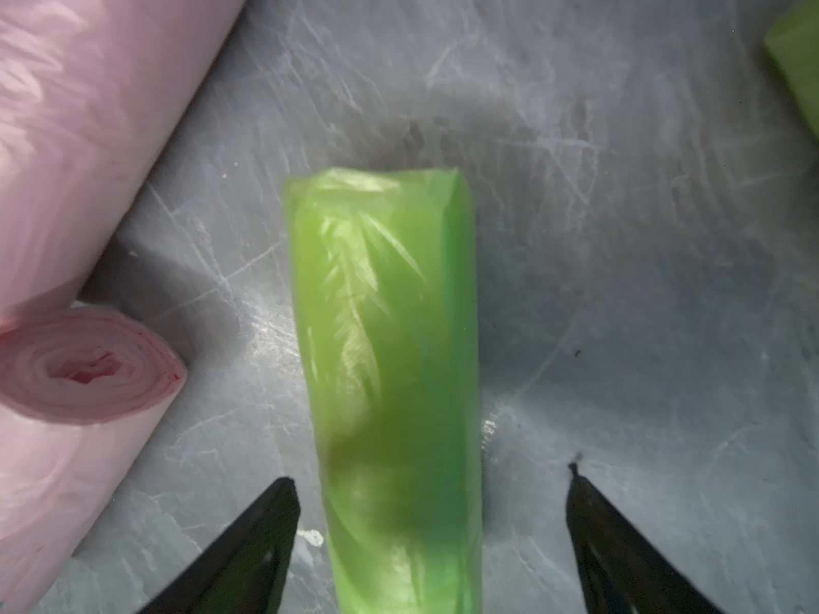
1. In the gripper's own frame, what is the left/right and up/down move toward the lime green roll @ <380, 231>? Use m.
Left by 0.011 m and up by 0.067 m.
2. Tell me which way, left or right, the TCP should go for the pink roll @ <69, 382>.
Left.
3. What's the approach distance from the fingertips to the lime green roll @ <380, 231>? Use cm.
1.0 cm.
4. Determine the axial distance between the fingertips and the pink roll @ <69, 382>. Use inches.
0.7 in.
